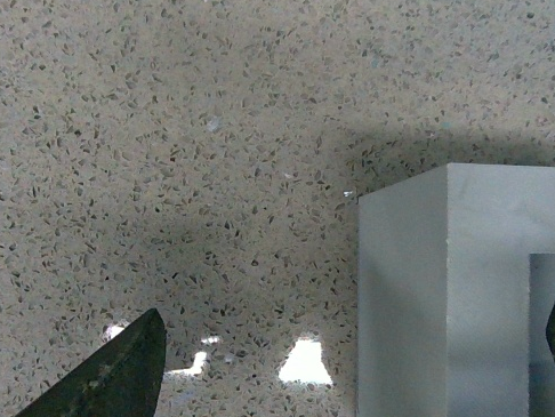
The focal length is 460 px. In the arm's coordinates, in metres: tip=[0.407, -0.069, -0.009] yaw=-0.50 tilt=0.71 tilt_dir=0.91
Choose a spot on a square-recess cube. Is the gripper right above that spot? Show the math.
Square-recess cube: pixel (471, 249)
Spot straight below the gripper: (304, 319)
Error right in the picture ≈ 0.024 m
Error up in the picture ≈ 0.017 m
Picture right, in the arm's axes = (cos(yaw), sin(yaw)) = (cos(-0.50), sin(-0.50)) = (0.878, -0.479)
Picture up, in the arm's axes = (-sin(yaw), cos(yaw)) = (0.479, 0.878)
Move = error right × picture right + error up × picture up = 0.024 × (0.878, -0.479) + 0.017 × (0.479, 0.878) = (0.029, 0.003) m
New position = tip + move = (0.407, -0.069) + (0.029, 0.003) = (0.436, -0.066) m
Length of the move = √(0.029² + 0.003²) = 0.029 m
Lined up (within 0.02 m)? 0.029 ≥ 0.02, so no
